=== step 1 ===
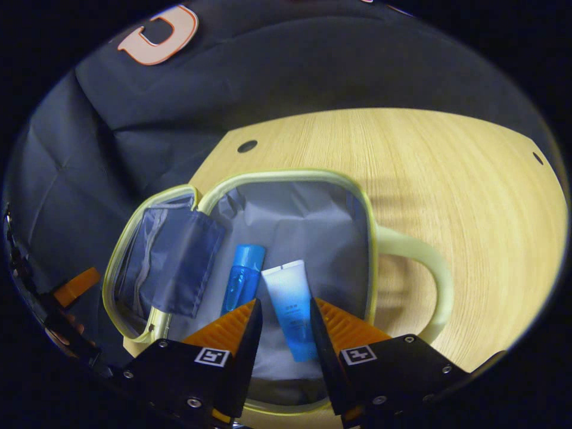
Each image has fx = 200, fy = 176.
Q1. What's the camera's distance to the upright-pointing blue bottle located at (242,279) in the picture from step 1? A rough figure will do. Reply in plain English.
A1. Around 0.20 meters.

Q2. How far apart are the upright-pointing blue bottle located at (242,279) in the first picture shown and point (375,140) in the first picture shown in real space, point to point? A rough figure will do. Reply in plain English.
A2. 0.35 meters or so.

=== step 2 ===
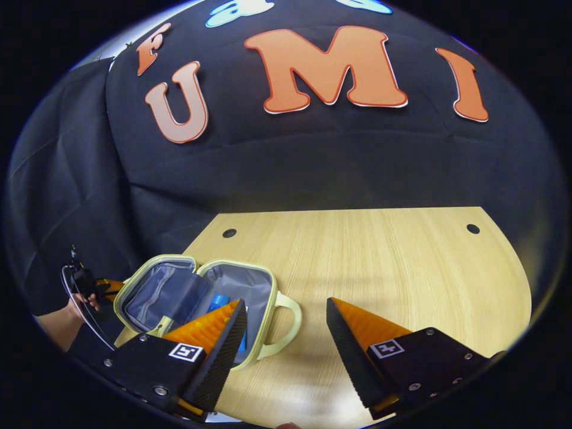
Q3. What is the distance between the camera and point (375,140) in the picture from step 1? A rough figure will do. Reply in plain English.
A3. I'd estimate 0.31 meters.

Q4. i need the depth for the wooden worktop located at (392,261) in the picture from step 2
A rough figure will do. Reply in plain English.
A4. 0.41 meters.

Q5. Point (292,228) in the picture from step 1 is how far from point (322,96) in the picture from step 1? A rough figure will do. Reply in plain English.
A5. 0.36 meters

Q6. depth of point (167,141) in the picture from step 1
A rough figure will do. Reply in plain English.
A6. It's roughly 0.53 meters from the lens.

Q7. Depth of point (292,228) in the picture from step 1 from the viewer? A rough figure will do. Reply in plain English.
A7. Depth: 0.24 meters.

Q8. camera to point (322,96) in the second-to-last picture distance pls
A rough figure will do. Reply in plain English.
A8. The camera is 0.36 meters from point (322,96) in the second-to-last picture.

